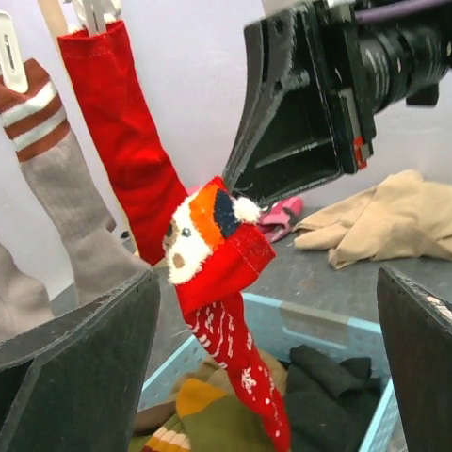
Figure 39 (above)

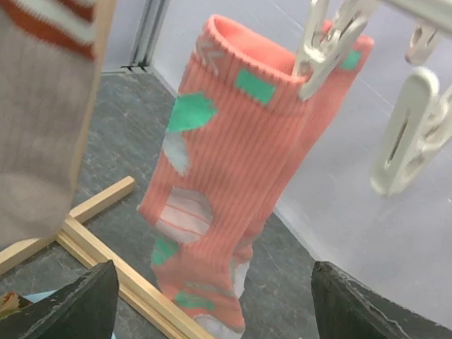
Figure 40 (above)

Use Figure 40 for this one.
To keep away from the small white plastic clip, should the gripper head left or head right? left
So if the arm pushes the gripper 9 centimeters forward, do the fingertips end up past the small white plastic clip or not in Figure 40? yes
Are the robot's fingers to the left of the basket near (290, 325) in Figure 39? yes
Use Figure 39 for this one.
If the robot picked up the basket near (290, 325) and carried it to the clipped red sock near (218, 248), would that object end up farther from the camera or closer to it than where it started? closer
